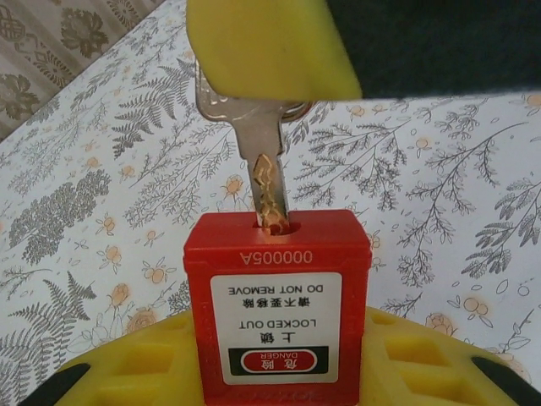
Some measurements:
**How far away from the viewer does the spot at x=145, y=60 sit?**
The depth is 44.9 cm.

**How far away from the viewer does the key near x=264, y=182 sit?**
The depth is 6.7 cm.

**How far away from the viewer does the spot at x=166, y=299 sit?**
The depth is 27.3 cm.

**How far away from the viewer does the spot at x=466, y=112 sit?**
The depth is 27.4 cm.

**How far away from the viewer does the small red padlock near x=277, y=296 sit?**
The depth is 6.8 cm.

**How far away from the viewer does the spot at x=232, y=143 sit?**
The depth is 33.2 cm.

